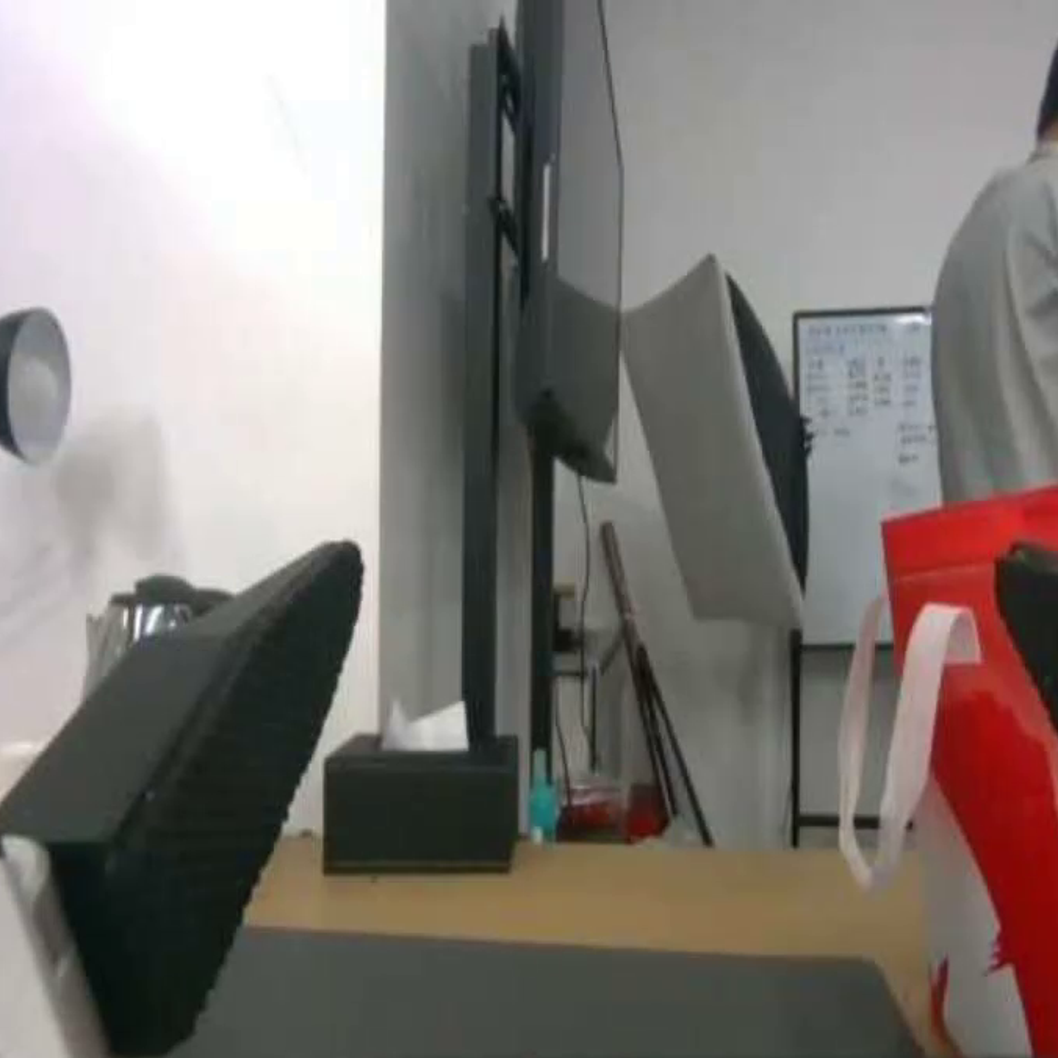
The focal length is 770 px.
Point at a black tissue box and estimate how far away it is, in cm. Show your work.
Position in the image: (406, 811)
Edges: (324, 804), (518, 804)
Apparent size = 518 - 324 = 194 px
True size ~ 20.6 cm
Depth = focal length * true size / apparent size = 770 * 20.6 / 194 = 81.8 cm
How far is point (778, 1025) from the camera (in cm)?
55.6
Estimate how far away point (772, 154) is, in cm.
309.2
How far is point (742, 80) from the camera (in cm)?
311.0
